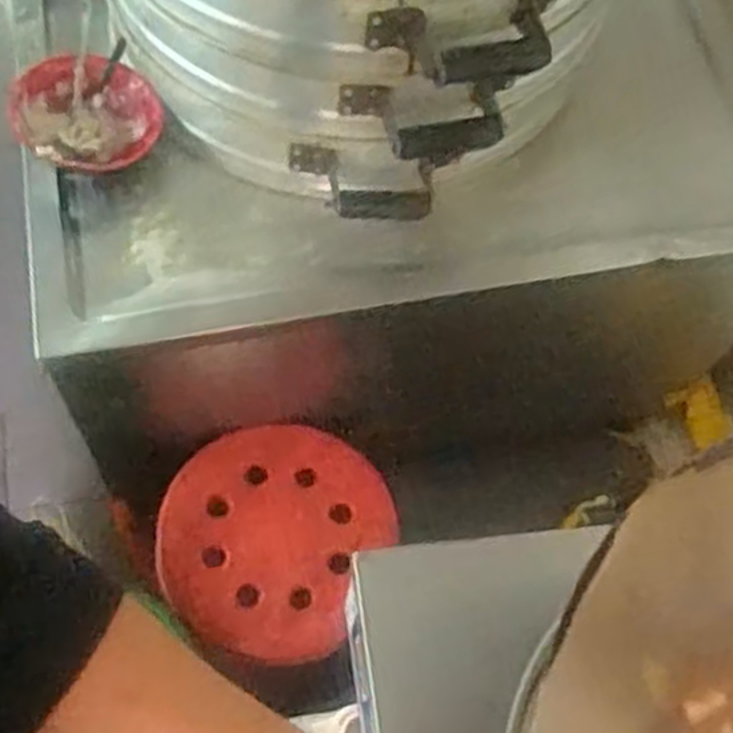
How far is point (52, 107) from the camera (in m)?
1.049
